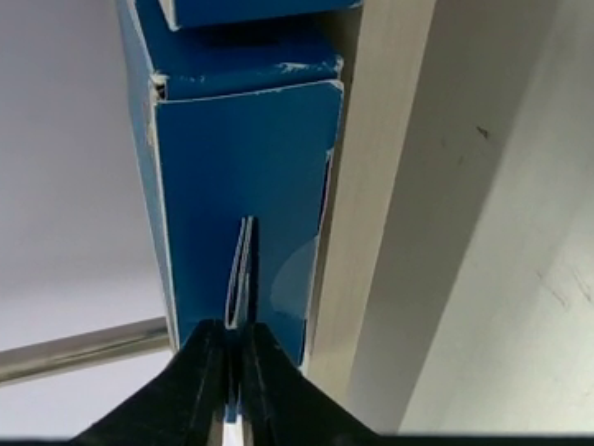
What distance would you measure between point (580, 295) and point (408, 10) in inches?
3.77

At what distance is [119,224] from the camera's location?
0.44 meters

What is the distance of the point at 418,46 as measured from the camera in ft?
0.43

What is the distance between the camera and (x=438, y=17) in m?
0.22

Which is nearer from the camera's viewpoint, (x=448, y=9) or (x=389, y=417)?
(x=448, y=9)

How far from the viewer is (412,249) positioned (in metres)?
0.27

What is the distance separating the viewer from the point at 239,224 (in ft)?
0.45

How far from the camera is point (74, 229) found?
427 mm

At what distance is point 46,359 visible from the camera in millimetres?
428

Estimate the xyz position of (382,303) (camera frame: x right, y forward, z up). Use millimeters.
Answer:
(40, 309, -38)

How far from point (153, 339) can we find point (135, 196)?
103mm

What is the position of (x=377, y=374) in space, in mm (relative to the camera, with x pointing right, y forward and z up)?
(40, 330, -77)

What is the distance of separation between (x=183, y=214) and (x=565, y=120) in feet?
0.34

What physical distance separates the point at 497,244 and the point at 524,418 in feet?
0.19

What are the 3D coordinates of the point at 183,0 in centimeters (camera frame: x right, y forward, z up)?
(-1.8, 10.4, 3.6)

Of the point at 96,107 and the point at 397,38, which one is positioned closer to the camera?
the point at 397,38

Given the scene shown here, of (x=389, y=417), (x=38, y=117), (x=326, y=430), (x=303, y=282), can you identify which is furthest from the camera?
(x=38, y=117)

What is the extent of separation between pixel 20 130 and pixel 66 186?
0.166 feet

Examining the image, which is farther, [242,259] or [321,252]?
[321,252]

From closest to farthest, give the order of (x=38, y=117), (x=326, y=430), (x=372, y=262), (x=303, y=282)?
(x=326, y=430) < (x=303, y=282) < (x=372, y=262) < (x=38, y=117)

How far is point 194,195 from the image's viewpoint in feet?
0.42

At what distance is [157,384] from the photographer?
100mm

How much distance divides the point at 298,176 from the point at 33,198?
0.31 m
